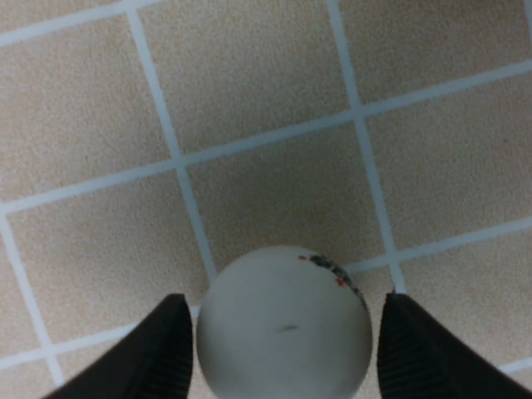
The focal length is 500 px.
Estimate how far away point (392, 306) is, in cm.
10.7
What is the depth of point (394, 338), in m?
0.104
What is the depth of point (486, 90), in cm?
12.8
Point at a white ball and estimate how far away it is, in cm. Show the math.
Position in the image: (283, 328)
Endpoints: (198, 322), (371, 322)
Span in the image = 371 - 198 = 173 px
True span ~ 3.7 cm
Distance = focal length * true span / span in the image = 500 * 3.7 / 173 = 10.7 cm
